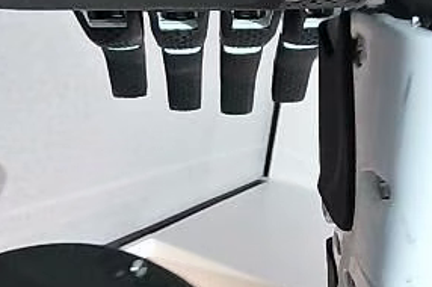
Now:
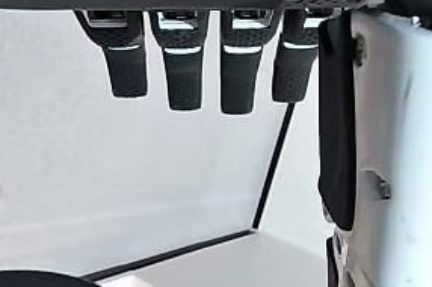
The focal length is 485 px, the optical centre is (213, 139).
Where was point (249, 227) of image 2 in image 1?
[260, 176]
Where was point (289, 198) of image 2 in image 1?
[295, 143]
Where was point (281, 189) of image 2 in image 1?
[286, 135]
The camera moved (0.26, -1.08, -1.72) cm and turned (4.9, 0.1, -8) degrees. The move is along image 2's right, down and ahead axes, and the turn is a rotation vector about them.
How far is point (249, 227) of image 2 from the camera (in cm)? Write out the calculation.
In image 1: (260, 176)
Lens distortion: small
Corrected for the turn = (260, 176) rotated by (-4.9, -0.1, 8) degrees = (251, 224)
Parallax in y = 224 - 227 = -3 px, too small to triangulate
Depth by eye ≈ 178.7 cm
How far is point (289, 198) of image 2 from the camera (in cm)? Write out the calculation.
In image 1: (295, 143)
Lens distortion: small
Corrected for the turn = (295, 143) rotated by (-4.9, -0.1, 8) degrees = (290, 196)
Parallax in y = 196 - 198 = -2 px, too small to triangulate
Depth by eye ≈ 174.9 cm
